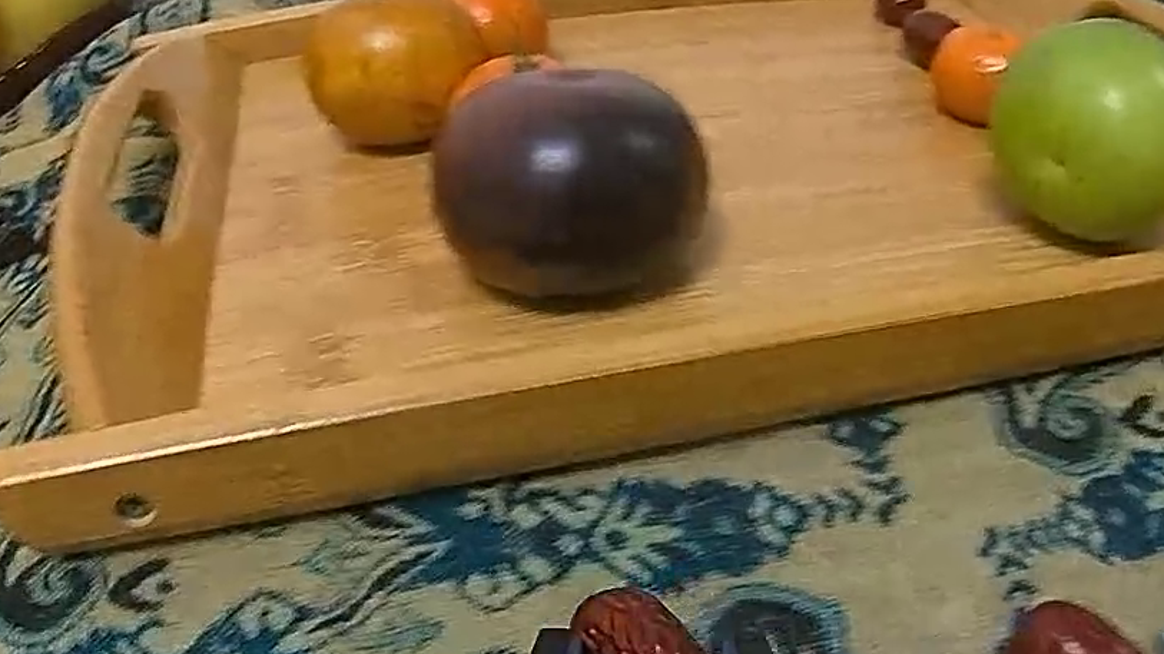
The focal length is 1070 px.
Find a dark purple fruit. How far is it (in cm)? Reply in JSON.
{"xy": [571, 185], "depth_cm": 22.2}
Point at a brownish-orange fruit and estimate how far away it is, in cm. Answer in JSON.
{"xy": [393, 66], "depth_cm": 28.8}
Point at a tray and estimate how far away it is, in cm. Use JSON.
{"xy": [321, 442], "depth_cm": 19.1}
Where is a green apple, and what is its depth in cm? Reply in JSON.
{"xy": [1101, 149], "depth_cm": 24.1}
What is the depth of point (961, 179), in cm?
30.0
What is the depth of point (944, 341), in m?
0.22
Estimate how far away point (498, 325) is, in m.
0.24
